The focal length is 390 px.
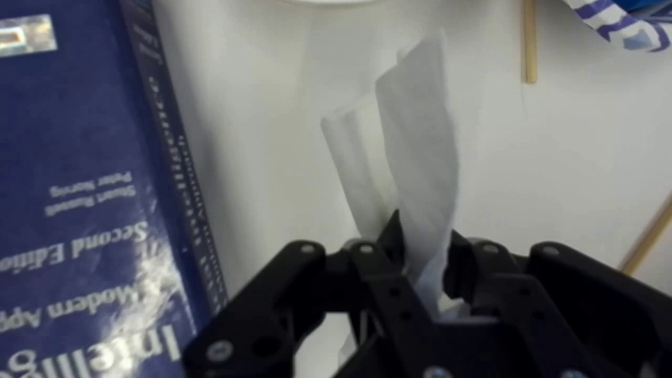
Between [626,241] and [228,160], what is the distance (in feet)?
0.773

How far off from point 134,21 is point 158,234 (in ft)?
0.297

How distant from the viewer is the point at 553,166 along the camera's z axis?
0.220 metres

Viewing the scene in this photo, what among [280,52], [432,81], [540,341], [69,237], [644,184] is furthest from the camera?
[644,184]

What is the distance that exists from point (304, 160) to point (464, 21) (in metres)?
0.114

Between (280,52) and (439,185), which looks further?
(280,52)

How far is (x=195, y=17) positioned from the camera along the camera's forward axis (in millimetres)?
195

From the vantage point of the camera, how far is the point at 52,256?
0.504ft

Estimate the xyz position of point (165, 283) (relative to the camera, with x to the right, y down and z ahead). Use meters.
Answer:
(-0.071, 0.038, 0.159)

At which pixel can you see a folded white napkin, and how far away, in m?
[420, 131], 0.139 m

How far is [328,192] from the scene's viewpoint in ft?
0.682

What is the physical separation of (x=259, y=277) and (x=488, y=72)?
0.171 metres

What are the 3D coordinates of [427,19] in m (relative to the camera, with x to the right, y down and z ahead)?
(0.047, -0.091, 0.206)

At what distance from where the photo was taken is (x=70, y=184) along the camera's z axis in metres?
0.152

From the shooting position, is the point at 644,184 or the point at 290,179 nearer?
the point at 290,179

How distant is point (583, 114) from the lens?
0.716ft

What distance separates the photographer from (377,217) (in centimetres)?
16.8

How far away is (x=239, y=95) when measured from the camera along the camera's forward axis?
200mm
